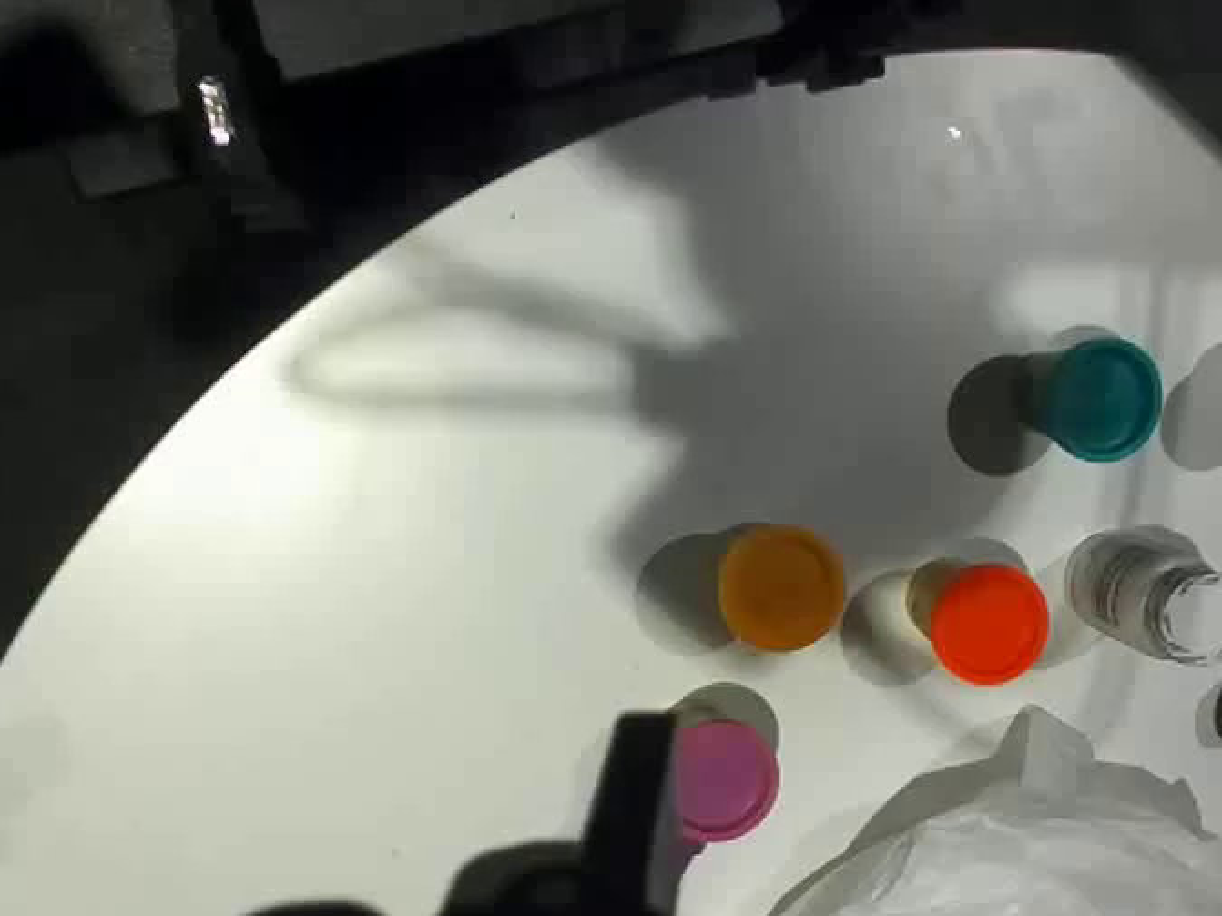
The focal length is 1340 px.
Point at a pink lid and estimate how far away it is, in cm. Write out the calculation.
Location: (723, 762)
Edges: (725, 722), (725, 840)
Apparent size = 840 − 722 = 118 px
True size ≈ 4.8 cm
Distance from the camera = focal length × true size / apparent size = 1340 × 4.8 / 118 = 54.5 cm
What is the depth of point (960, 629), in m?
0.54
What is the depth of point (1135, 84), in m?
0.57
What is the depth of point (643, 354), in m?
0.55
